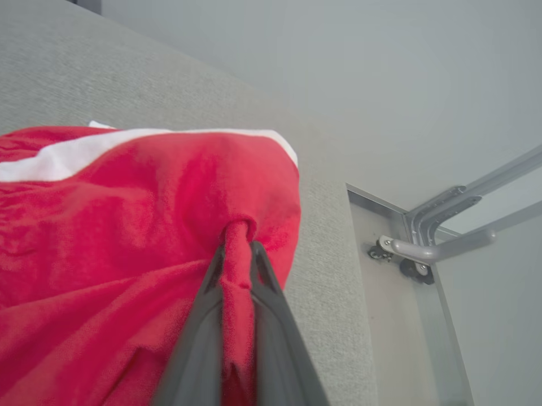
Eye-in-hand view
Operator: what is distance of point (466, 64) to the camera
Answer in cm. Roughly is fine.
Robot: 55 centimeters.
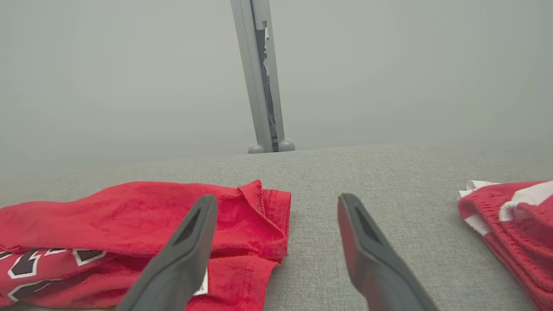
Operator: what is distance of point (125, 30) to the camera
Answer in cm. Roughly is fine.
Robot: 62 centimeters.
